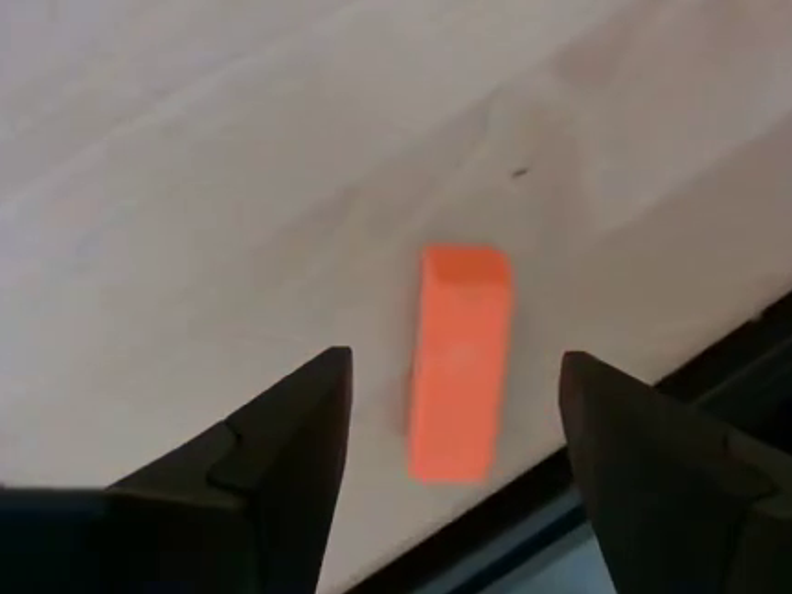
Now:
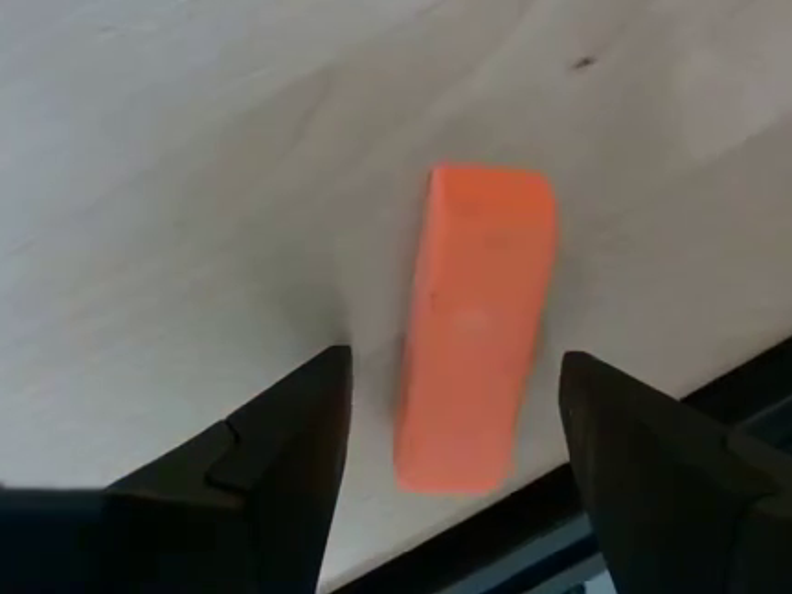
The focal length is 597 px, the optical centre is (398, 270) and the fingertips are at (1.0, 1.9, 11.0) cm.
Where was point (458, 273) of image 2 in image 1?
[442, 325]
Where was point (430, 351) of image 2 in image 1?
[426, 381]
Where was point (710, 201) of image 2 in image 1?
[619, 258]
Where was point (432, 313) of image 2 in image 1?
[425, 355]
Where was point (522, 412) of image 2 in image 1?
[502, 419]
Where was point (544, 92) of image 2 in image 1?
[494, 196]
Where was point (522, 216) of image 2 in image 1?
[484, 281]
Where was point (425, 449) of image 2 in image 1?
[428, 450]
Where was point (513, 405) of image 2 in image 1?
[494, 414]
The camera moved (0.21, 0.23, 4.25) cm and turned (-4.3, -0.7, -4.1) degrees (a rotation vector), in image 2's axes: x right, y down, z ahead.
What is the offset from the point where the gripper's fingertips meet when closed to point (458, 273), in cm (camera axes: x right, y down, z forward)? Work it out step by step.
Match in image 1: (442, 325)
Lens distortion: small, but there's too little parallax to triangulate reliably
Depth ≈ 9.6 cm
Right of the camera = (x - centre x) · depth / focal length = (458 - 398) · 9.6 / 597 = 1.0 cm
Down from the camera = (y - centre y) · depth / focal length = (273 - 270) · 9.6 / 597 = 0.0 cm
From the fingertips = (right, down, depth) - fingertips = (1.0, 0.0, 9.6) - (1.0, 1.9, 11.0) = (0.0, -1.9, -1.4) cm
Would the fingertips close on that exact spot? no
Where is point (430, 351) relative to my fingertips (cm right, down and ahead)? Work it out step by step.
Match in image 1: (426, 381)
Lens distortion: small
With the camera's turn undone = (426, 381) rotated by (4.3, 0.7, 4.1) degrees = (427, 337)
Shift in y = 337 - 351 = -14 px
Pixels from centre = 337 - 270 = 67 px
Depth = (focal length · move down - pixels from centre · move ahead) / shift = (597 · 0.23 - 67 · 4.25) / (-14) = (137.31 - 284.75) / (-14) = -147.44 / (-14) = 10.5 cm
Right of the camera = (x - centre x) · depth / focal length = (430 - 398) · 10.5 / 597 = 0.6 cm
Down from the camera = (y - centre y) · depth / focal length = (351 - 270) · 10.5 / 597 = 1.4 cm
From the fingertips = (right, down, depth) - fingertips = (0.6, 1.4, 10.5) - (1.0, 1.9, 11.0) = (-0.4, -0.5, -0.5) cm
Would the fingertips close on that exact spot? yes
